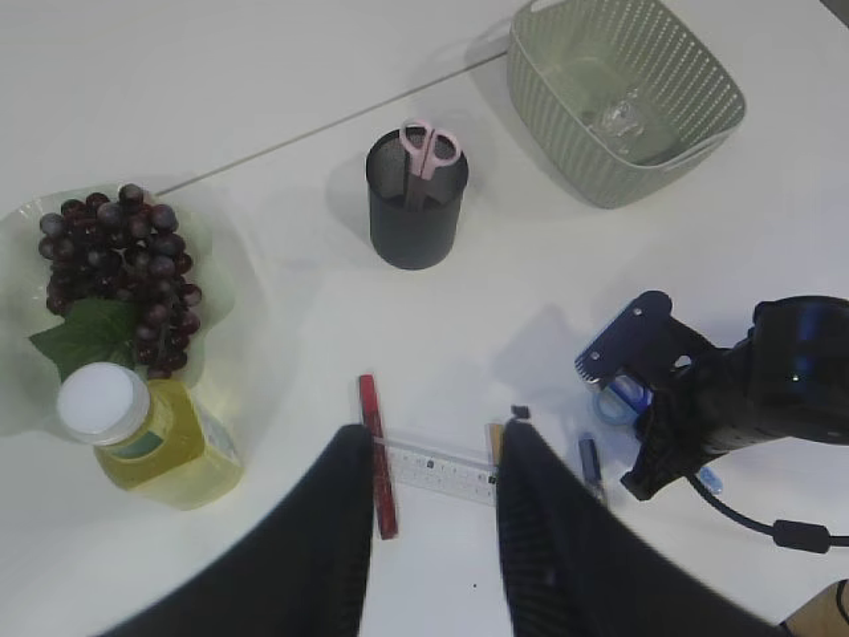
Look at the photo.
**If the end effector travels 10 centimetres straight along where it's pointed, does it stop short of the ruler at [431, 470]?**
yes

